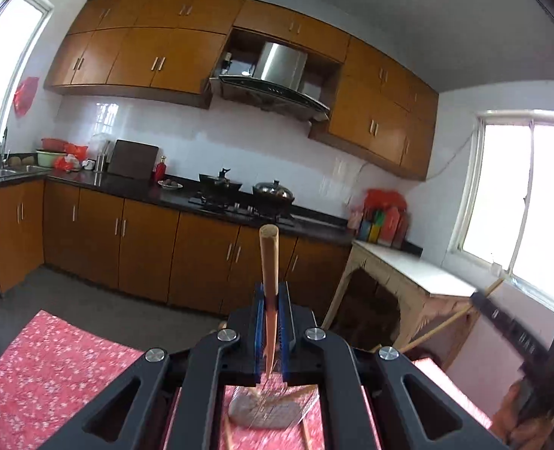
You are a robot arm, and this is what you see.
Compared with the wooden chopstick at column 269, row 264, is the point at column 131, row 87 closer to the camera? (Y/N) N
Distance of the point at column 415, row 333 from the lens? 0.87m
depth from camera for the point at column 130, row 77 1.16m
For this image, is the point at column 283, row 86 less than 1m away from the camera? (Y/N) N
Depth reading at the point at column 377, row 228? 1.98m
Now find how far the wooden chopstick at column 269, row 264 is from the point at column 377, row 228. 2.09m
